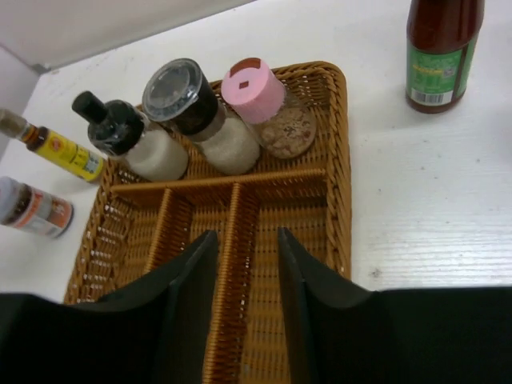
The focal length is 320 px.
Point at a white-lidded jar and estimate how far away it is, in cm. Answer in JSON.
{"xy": [29, 210], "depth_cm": 41.8}
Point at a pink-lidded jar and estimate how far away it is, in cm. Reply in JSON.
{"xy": [283, 124], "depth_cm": 29.7}
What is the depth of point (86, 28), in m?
0.634
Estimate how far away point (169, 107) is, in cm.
26.1
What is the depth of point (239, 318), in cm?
28.8
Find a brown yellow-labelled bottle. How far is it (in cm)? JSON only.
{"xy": [61, 151], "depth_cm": 41.6}
